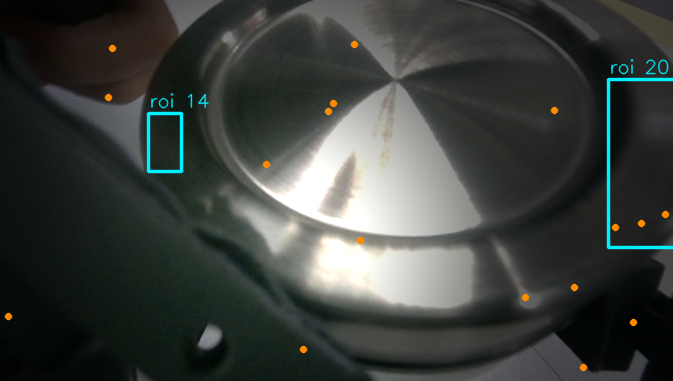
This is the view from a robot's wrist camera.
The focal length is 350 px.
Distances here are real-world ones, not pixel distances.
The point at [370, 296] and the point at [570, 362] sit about 17 centimeters from each other.
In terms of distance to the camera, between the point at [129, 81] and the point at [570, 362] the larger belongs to the point at [570, 362].
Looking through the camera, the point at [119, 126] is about 26 centimeters away.
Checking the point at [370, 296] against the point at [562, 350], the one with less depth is the point at [370, 296].
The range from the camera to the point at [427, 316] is 4 centimeters.
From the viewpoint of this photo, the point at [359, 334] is 4 centimeters away.
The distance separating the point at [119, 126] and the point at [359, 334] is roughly 28 centimeters.
